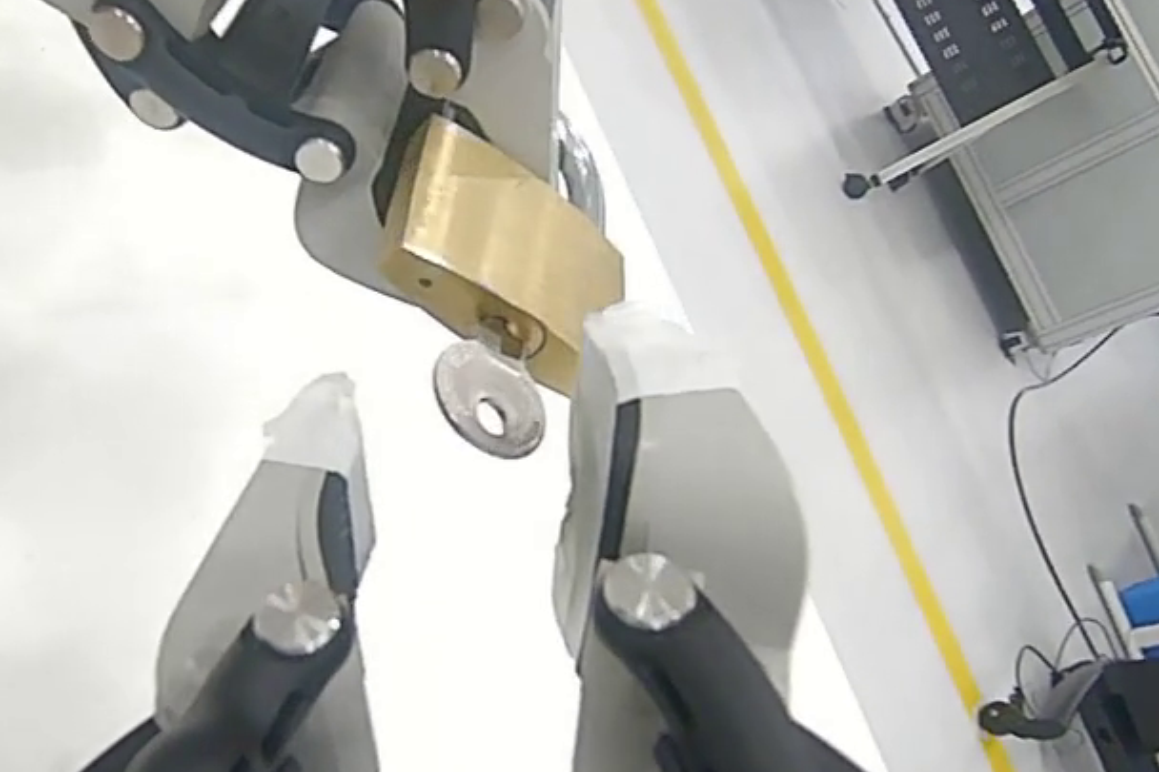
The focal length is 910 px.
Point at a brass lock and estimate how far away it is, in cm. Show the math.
Position in the image: (488, 250)
Edge pixels: (454, 330), (544, 180)
Span in pixels = sqrt((544 - 454)^2 + (330 - 180)^2) = 175 px
True span ≈ 3.0 cm
Distance from the camera = focal length * true span / span in pixels = 910 * 3.0 / 175 = 15.6 cm
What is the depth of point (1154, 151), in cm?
261.9
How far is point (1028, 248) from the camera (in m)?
2.922
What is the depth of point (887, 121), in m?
3.138
